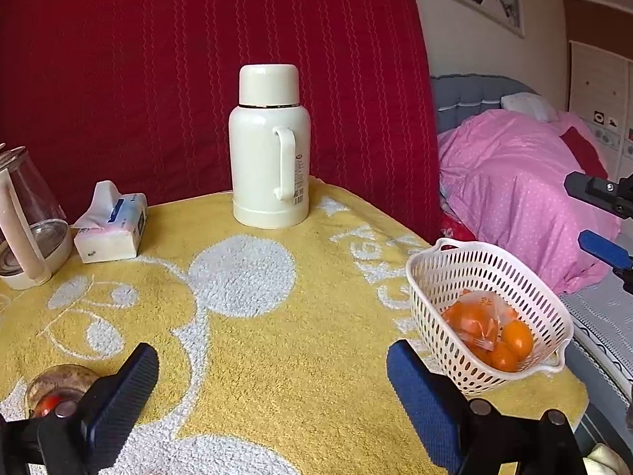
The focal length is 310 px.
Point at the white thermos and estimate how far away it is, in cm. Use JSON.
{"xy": [271, 151], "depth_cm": 39.3}
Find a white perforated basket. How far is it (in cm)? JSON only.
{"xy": [434, 275], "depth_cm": 29.1}
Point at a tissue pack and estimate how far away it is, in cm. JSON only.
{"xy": [112, 225], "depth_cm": 38.5}
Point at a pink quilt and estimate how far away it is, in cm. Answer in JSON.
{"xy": [519, 180], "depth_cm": 81.7}
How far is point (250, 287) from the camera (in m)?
0.349
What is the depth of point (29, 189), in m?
0.329
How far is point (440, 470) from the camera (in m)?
0.164
